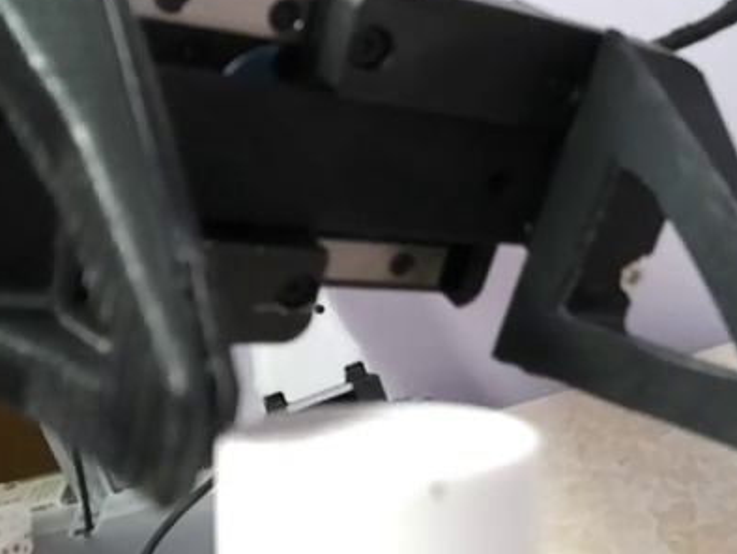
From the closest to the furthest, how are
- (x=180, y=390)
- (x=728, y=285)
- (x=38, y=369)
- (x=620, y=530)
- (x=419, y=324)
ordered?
1. (x=180, y=390)
2. (x=38, y=369)
3. (x=728, y=285)
4. (x=620, y=530)
5. (x=419, y=324)

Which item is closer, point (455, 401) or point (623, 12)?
point (623, 12)

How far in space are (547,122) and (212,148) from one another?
6.2 cm

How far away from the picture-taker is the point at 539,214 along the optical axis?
0.193 m

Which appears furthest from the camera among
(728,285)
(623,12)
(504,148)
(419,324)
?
(419,324)

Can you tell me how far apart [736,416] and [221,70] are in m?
0.102

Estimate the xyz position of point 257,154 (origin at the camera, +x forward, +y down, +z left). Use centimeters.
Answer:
(16.0, -2.1, 1.9)

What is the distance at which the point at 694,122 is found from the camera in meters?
0.153

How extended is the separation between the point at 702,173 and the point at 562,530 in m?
0.476

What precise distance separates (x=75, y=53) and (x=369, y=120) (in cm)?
7.2

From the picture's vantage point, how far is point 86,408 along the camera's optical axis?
0.096m

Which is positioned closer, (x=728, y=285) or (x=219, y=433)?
(x=219, y=433)

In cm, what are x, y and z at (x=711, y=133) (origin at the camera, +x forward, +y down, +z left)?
(15.3, -2.4, -5.7)

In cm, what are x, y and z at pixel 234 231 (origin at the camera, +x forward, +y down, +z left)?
(16.3, -0.8, 2.3)

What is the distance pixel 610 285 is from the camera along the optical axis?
0.584ft

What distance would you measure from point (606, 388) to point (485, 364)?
621mm

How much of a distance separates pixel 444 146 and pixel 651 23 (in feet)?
1.860

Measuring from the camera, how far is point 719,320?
2.479ft

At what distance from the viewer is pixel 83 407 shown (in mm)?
97

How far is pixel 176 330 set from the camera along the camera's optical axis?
0.082 m

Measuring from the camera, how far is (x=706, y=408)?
0.467 ft

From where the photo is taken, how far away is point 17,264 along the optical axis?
12.8 cm

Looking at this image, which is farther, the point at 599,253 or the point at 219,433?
the point at 599,253
